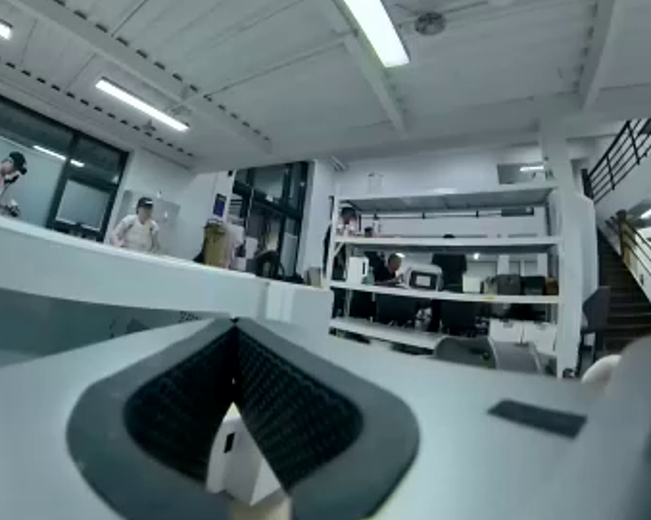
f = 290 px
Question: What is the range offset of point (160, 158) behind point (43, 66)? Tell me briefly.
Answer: Behind point (43, 66), at a greater camera distance, sits point (160, 158), by 6.8 feet.

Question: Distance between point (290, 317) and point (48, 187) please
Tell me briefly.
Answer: The Euclidean distance from point (290, 317) to point (48, 187) measures 14.6 feet.

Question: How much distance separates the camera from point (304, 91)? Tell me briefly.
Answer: The z-distance from the camera to point (304, 91) is 8.9 feet.

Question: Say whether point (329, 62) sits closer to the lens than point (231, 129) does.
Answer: Yes.

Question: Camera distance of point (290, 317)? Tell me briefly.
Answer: Point (290, 317) is at a depth of 1.0 feet.

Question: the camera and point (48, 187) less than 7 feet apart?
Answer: No.

